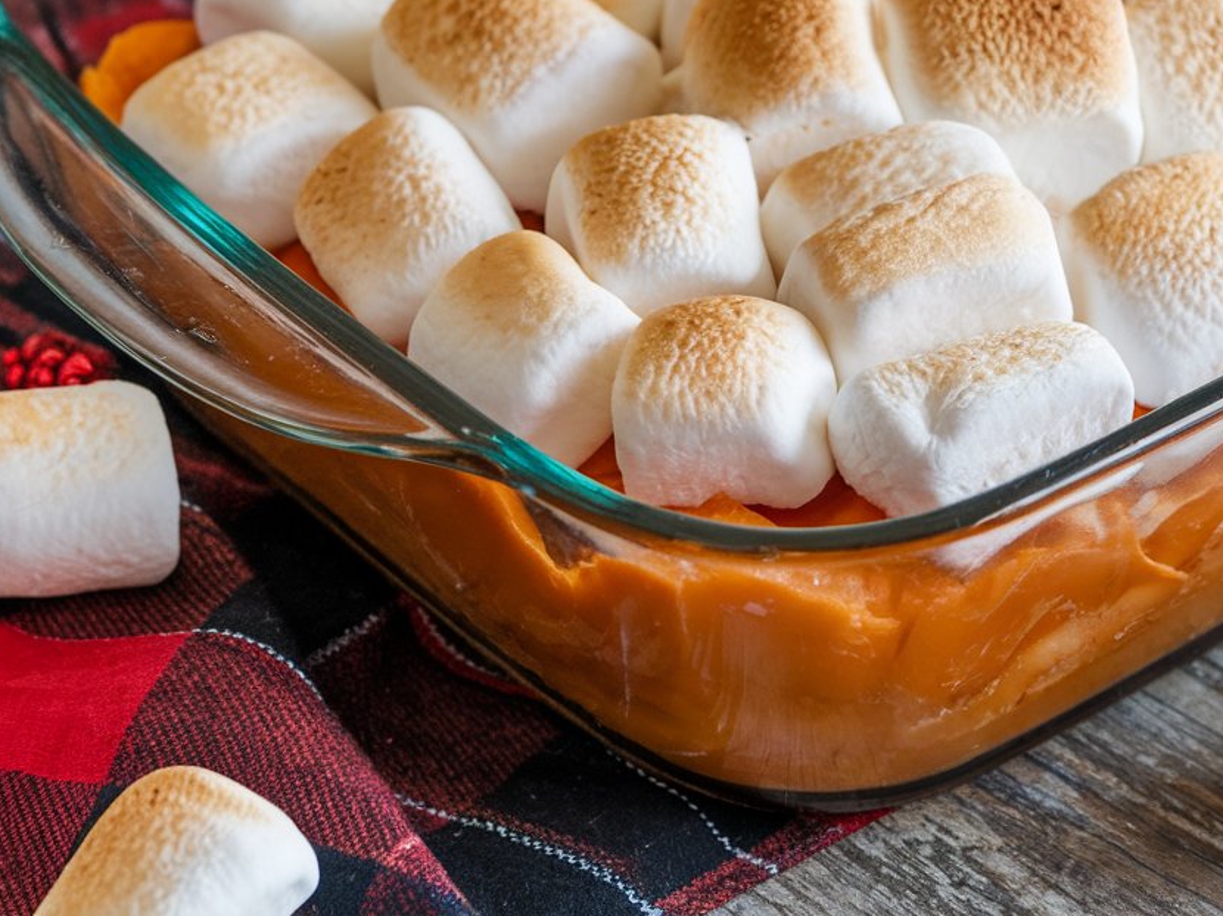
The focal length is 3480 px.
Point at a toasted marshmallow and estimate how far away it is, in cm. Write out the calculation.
Pixel: (974, 414)
Edge pixels: (836, 457), (1126, 368)
Size in the image = sqrt((1126 - 836)^2 + (457 - 368)^2) = 303 px
Physical size: about 3.4 cm
Distance from the camera = focal length * physical size / size in the image = 3480 * 3.4 / 303 = 39.0 cm
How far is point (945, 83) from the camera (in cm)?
44.0
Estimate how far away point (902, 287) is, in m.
0.404
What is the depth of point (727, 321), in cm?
40.0
